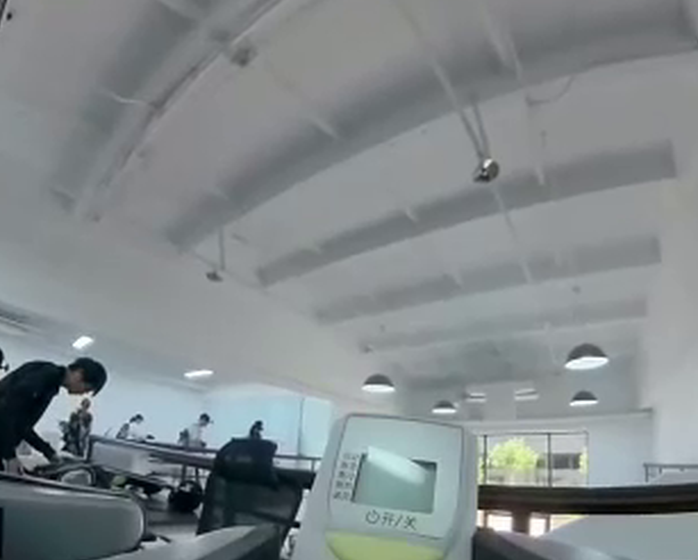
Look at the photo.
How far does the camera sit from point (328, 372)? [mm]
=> Roughly 5860 millimetres.
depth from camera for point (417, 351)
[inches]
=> Close to 241.9 inches.
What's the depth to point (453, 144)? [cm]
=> It's 321.7 centimetres away.
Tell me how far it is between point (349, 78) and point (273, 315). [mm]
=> Somewhere around 3991 millimetres.
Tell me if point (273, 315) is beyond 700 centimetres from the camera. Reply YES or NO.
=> NO
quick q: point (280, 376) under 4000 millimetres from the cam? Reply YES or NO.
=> NO
